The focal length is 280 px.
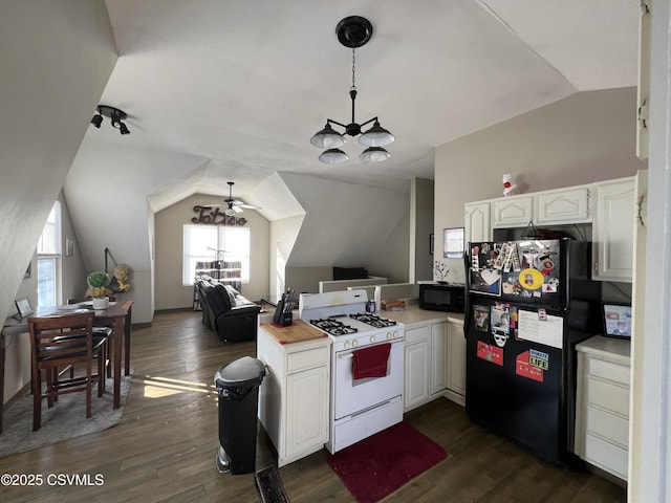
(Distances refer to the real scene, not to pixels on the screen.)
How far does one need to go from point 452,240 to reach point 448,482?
241cm

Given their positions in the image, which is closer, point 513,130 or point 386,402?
point 386,402

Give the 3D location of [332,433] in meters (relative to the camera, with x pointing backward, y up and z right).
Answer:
(-2.11, -1.36, -0.02)

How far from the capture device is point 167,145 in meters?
3.71

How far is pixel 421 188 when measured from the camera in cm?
507

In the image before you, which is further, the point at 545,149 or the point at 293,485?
the point at 545,149

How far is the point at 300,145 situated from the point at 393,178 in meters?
2.29

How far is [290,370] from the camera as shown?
1.94 metres

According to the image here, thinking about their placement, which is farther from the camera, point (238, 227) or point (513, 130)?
point (238, 227)

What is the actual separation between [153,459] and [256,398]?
0.91 metres

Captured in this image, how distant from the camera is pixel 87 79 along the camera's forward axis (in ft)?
5.12

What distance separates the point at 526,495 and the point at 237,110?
12.5ft

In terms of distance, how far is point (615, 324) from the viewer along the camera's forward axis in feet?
6.96

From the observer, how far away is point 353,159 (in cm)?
437

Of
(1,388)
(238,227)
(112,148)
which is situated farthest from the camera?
(238,227)

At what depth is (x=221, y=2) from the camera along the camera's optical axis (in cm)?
155

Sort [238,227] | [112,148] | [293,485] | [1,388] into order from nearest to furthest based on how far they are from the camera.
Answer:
1. [293,485]
2. [1,388]
3. [112,148]
4. [238,227]

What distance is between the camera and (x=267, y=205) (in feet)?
22.4

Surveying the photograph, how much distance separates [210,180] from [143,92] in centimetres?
325

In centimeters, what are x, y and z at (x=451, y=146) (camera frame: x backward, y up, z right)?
(-354, 133, 146)

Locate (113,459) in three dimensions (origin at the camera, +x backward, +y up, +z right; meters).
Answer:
(-2.04, -1.51, -1.61)

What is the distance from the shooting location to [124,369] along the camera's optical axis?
3.45 metres

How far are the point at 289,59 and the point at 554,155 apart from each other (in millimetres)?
2504
